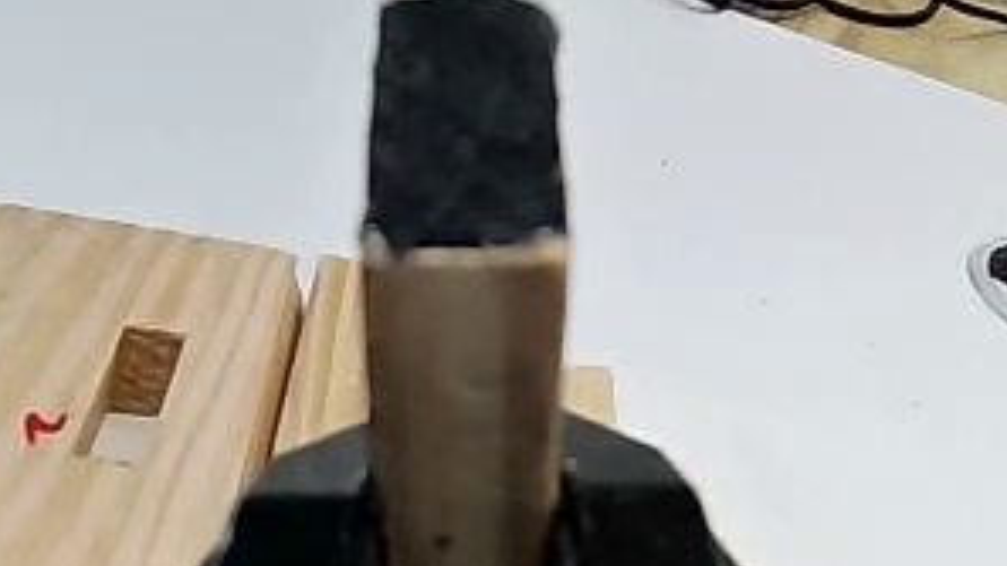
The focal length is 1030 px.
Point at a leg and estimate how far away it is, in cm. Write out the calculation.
Location: (469, 350)
Edges: (378, 486), (557, 486)
Apparent size = 557 − 378 = 179 px
Actual size ≈ 1.3 cm
Depth = focal length × actual size ÷ apparent size = 1030 × 1.3 ÷ 179 = 7.5 cm
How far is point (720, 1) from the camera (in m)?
0.425
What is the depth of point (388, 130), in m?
0.071
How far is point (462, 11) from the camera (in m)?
0.078
